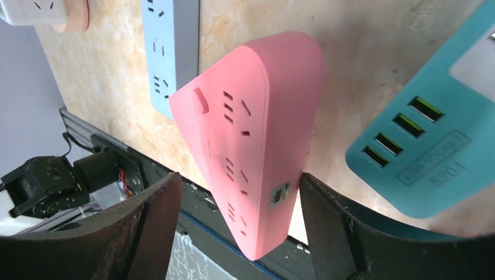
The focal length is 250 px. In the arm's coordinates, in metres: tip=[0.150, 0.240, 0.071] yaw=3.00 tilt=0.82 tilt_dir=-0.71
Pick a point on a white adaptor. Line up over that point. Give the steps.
White adaptor: at (21, 11)
Where the gripper would land: (240, 176)
Error right in the picture ≈ -0.297 m
Error up in the picture ≈ 0.088 m
Picture right, in the arm's axes = (cos(yaw), sin(yaw)) = (cos(3.00), sin(3.00)) = (-0.990, 0.141)
Picture up, in the arm's axes = (-sin(yaw), cos(yaw)) = (-0.141, -0.990)
Move = error right · picture right + error up · picture up = -0.297 · (-0.990, 0.141) + 0.088 · (-0.141, -0.990) = (0.282, -0.129) m
New position = tip + move = (0.150, 0.240) + (0.282, -0.129) = (0.432, 0.111) m
Length of the move = √(0.282² + (-0.129)²) = 0.310 m
Lined up to begin with (within 0.02 m)? 0.310 ≥ 0.02, so no
